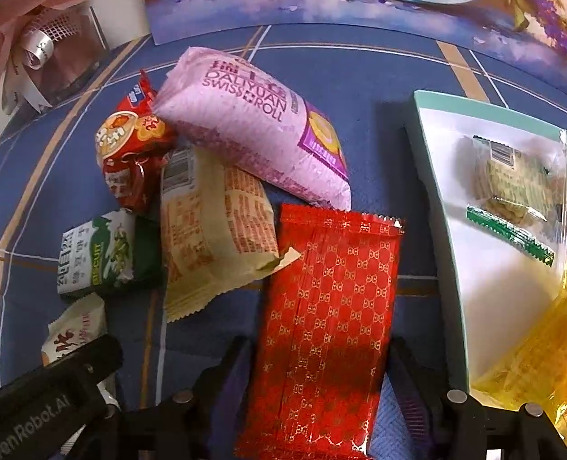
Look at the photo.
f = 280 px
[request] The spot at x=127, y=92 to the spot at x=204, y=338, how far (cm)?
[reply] 26.2
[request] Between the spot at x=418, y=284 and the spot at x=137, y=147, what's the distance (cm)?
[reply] 15.3
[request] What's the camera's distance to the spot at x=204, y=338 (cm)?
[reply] 11.9
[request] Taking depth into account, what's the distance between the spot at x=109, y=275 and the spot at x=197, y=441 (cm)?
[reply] 9.0
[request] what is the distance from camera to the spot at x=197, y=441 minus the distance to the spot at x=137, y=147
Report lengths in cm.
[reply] -7.0
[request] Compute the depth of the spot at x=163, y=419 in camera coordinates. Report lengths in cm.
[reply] 5.9
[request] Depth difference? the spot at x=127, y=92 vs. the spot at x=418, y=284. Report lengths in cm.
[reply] 11.7
